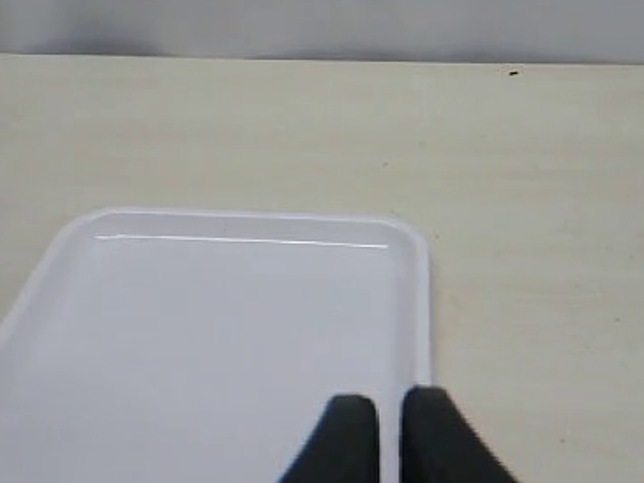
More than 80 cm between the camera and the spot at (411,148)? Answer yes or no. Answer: No
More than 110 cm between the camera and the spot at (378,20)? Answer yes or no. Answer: No
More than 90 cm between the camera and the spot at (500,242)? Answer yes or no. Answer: No
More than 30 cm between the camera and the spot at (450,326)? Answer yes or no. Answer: Yes
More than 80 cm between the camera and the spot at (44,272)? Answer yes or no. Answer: No
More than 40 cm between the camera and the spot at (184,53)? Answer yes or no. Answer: Yes
